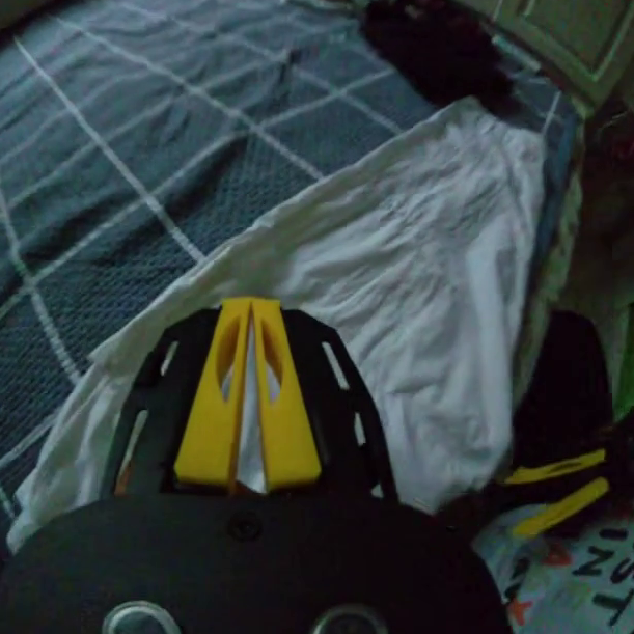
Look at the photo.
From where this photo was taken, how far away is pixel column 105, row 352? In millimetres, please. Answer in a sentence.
Pixel column 105, row 352 has a depth from the camera of 237 mm.
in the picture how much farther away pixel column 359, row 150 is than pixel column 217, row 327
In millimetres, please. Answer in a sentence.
Pixel column 359, row 150 is more remote from the camera than pixel column 217, row 327 by 367 mm.
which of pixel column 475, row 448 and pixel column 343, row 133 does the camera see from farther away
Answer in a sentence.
Comparing how far pixel column 475, row 448 and pixel column 343, row 133 are from the camera, the farther is pixel column 343, row 133.
